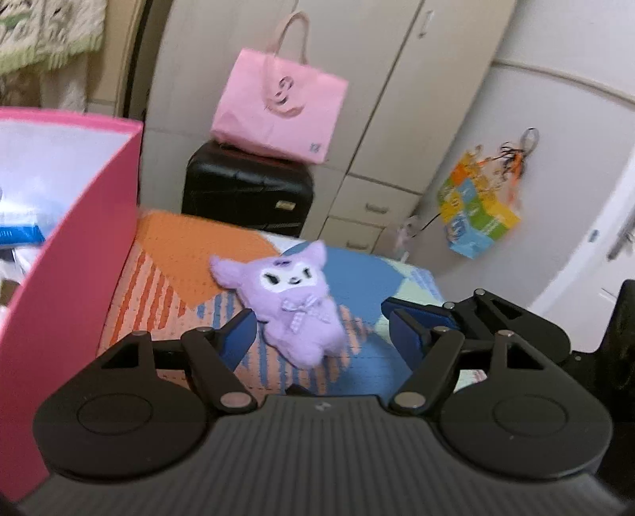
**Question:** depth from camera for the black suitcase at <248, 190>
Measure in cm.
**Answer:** approx. 72.8 centimetres

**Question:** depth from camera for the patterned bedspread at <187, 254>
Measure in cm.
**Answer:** approx. 25.5 centimetres

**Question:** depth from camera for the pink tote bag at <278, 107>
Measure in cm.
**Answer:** approx. 70.6 centimetres

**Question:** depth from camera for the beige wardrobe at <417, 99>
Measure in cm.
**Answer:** approx. 86.3 centimetres

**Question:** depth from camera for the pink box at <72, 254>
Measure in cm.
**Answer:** approx. 10.4 centimetres

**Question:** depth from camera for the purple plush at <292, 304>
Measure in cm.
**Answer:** approx. 21.7 centimetres

